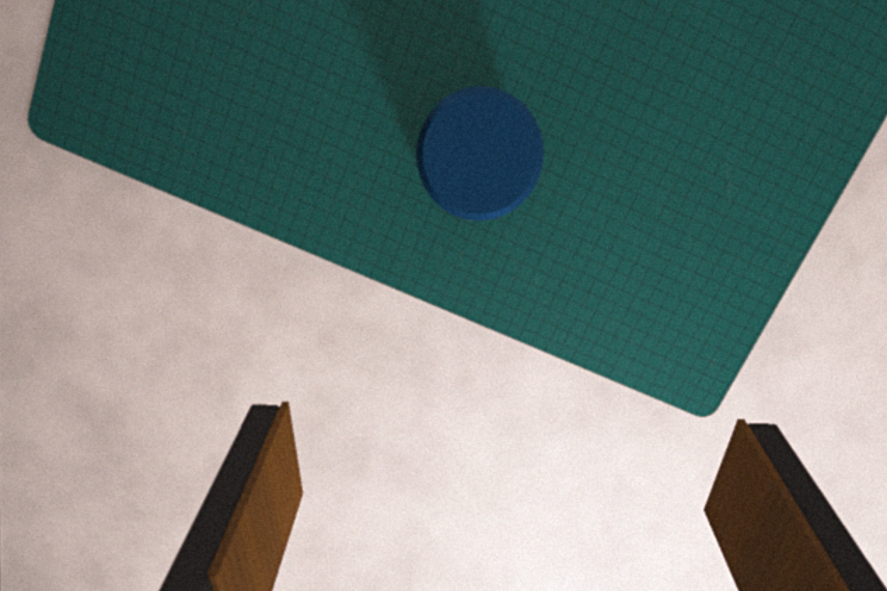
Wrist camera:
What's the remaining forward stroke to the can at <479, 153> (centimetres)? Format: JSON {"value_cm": 26.7}
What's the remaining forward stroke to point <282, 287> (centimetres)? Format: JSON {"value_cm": 33.8}
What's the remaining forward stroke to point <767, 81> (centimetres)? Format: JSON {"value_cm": 39.8}
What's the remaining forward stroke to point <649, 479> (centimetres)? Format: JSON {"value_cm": 29.6}
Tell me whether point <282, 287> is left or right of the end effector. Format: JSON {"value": "left"}
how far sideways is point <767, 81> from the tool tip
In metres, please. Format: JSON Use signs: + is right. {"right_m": 0.210}
